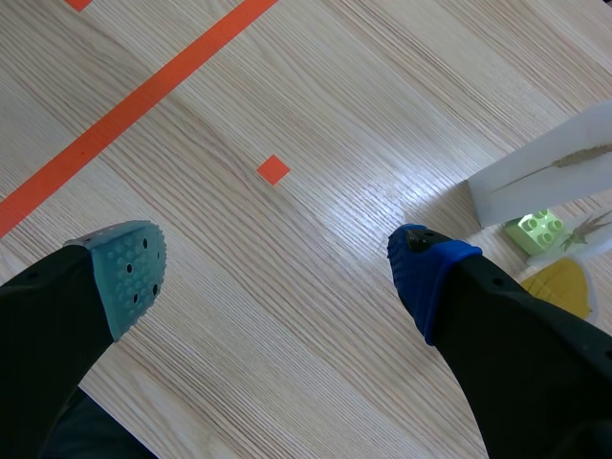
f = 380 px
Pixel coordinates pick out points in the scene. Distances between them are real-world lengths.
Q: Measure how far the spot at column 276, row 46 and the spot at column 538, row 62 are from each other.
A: 26.6 cm
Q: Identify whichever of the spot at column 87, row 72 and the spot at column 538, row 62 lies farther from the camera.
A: The spot at column 538, row 62
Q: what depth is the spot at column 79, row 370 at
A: 8.7 cm
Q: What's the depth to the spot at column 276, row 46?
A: 33.2 cm
